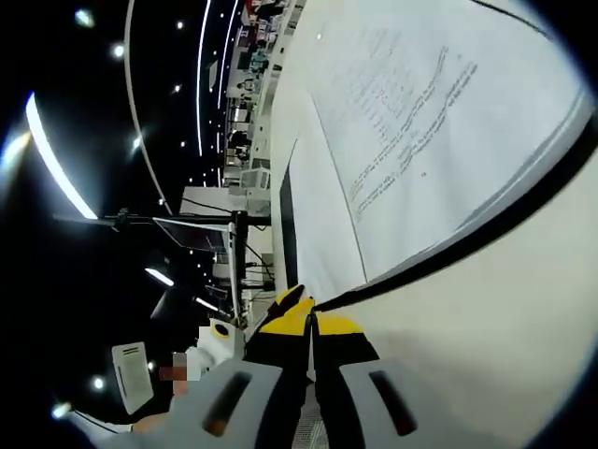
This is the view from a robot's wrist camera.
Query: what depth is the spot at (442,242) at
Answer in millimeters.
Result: I'd estimate 78 mm.
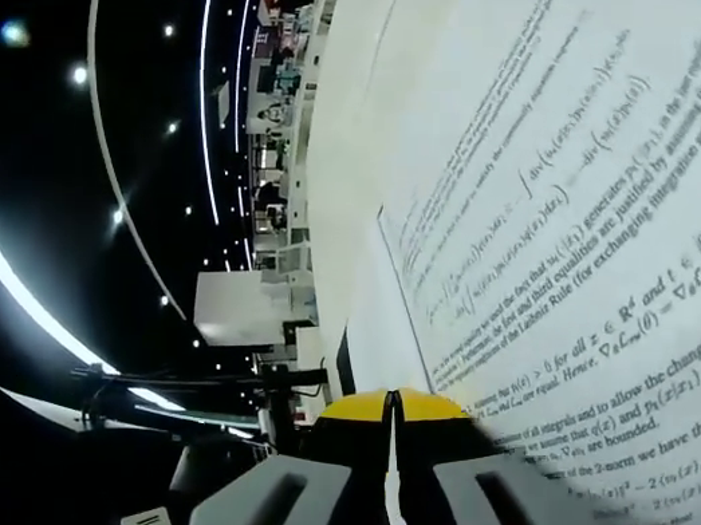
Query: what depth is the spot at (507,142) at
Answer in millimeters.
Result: I'd estimate 61 mm.
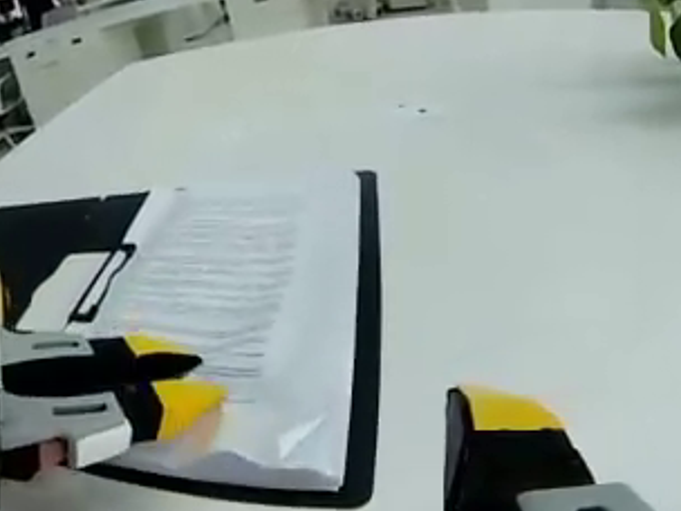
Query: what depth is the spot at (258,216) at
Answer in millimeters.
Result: I'd estimate 404 mm.
